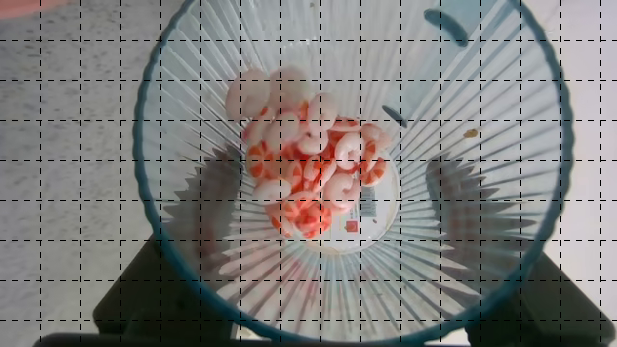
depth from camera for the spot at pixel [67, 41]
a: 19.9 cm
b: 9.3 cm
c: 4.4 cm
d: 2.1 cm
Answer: a: 19.9 cm
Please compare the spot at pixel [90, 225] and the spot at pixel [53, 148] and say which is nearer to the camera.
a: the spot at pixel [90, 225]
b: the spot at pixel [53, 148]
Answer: b: the spot at pixel [53, 148]
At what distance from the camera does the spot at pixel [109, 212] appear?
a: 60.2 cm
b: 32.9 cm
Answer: b: 32.9 cm
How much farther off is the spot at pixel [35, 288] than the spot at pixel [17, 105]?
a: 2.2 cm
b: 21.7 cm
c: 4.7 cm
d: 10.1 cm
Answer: d: 10.1 cm
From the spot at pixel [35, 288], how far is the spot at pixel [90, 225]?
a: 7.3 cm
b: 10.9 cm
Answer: a: 7.3 cm
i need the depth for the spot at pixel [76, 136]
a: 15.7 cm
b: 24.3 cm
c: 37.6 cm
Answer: b: 24.3 cm
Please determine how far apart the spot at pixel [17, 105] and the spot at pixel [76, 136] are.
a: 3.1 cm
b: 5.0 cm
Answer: b: 5.0 cm
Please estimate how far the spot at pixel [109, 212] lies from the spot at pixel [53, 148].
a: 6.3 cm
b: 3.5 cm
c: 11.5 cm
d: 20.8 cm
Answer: c: 11.5 cm
